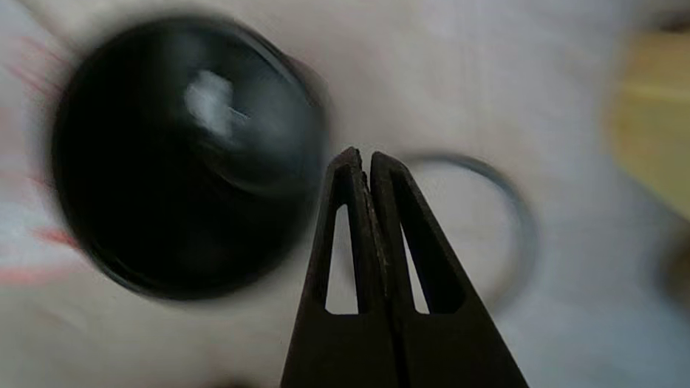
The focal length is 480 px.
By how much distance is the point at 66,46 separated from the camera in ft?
2.077

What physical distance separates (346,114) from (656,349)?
21.44 inches

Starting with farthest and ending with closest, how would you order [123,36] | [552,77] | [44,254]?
[44,254], [552,77], [123,36]

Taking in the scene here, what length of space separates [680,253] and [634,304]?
0.094 metres

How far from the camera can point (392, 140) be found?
62.4 centimetres

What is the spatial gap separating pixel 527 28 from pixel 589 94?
0.373 ft

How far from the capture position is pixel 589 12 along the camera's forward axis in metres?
0.552

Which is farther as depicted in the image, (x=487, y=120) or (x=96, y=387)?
(x=96, y=387)

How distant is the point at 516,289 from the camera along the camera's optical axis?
664 millimetres

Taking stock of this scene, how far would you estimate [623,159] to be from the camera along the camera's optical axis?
571mm

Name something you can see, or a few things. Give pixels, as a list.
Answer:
- bin [181,154]

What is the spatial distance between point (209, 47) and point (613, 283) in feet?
1.958

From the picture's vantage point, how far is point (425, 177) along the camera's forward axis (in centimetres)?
63.6

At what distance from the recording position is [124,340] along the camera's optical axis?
763 millimetres

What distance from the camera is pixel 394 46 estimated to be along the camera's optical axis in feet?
1.930

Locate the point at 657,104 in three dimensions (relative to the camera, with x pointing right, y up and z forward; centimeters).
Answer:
(32.4, 9.3, 49.2)

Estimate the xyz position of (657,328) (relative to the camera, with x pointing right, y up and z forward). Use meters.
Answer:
(0.433, -0.186, 0.660)

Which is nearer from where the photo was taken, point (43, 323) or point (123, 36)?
point (123, 36)
